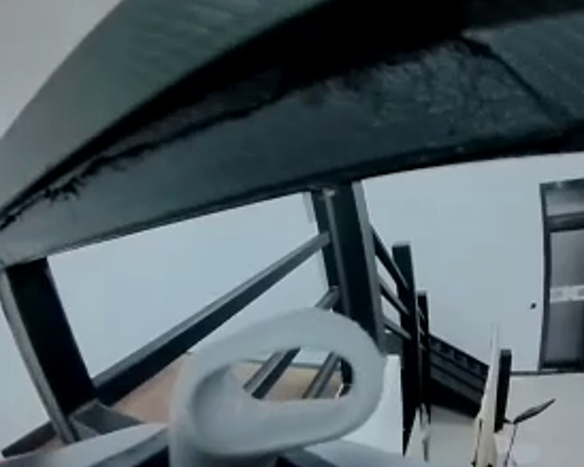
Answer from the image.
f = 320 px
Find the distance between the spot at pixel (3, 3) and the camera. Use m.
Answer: 1.120 m
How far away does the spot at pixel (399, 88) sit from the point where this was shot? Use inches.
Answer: 2.9 in
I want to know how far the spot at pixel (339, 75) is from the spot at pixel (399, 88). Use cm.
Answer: 1.4 cm
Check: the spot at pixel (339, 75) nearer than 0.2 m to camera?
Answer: yes
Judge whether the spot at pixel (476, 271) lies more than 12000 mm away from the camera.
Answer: no
